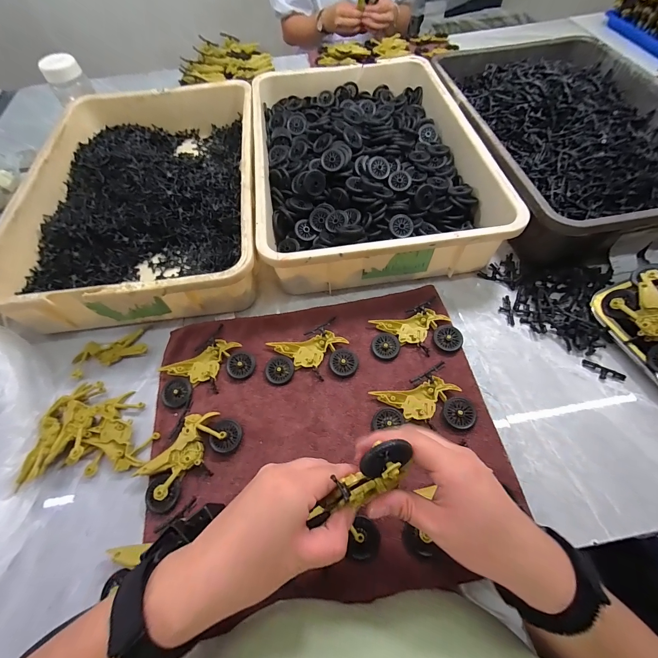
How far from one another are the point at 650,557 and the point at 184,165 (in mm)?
1310

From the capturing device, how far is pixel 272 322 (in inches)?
17.95

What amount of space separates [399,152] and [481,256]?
0.227 m

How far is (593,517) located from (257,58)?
1.079 meters

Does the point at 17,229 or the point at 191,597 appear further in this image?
the point at 17,229

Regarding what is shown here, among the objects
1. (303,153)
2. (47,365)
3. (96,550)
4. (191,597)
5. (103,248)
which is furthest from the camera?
(303,153)

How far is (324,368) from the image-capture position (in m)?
0.413

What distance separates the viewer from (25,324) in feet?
1.479

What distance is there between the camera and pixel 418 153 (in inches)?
21.77

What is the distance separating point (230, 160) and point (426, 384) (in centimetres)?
52.1

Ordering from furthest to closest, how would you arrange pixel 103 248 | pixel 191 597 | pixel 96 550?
pixel 103 248, pixel 96 550, pixel 191 597

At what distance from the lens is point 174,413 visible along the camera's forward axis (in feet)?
1.283

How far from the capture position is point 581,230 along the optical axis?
0.400 metres

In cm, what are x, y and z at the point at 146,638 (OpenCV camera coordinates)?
(-10.1, 17.2, 17.5)

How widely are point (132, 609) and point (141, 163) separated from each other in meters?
0.606

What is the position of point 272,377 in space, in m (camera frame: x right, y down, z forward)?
(-0.073, 0.063, 0.405)

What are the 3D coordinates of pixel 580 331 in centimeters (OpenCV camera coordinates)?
(32.8, 0.3, 40.9)

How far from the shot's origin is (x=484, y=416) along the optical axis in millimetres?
372

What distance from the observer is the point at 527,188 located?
43.5 cm

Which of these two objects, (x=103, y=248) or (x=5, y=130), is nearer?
(x=103, y=248)

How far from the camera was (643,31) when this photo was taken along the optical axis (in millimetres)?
801

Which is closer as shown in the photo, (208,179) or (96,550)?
(96,550)

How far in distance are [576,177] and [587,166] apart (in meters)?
0.031
